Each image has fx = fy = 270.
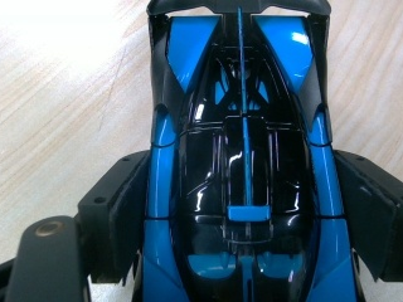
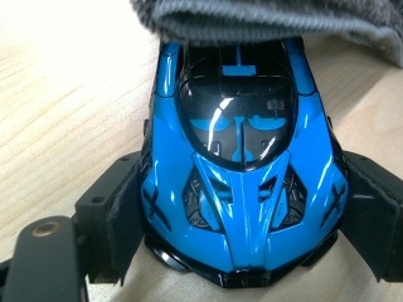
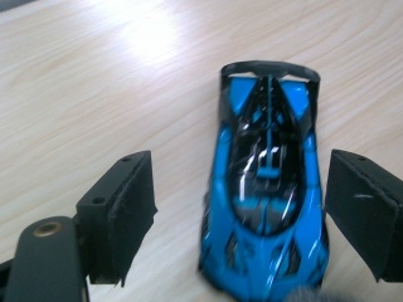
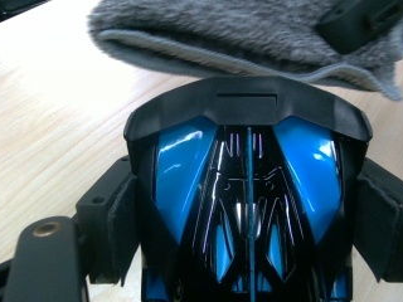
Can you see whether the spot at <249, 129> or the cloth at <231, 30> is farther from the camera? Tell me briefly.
The cloth at <231, 30> is the farther one.
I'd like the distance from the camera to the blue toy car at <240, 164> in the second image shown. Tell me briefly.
3.1 inches, roughly.
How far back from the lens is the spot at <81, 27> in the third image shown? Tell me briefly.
It's 10.8 inches away.
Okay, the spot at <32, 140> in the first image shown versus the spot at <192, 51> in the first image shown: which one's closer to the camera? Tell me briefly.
the spot at <192, 51> in the first image shown
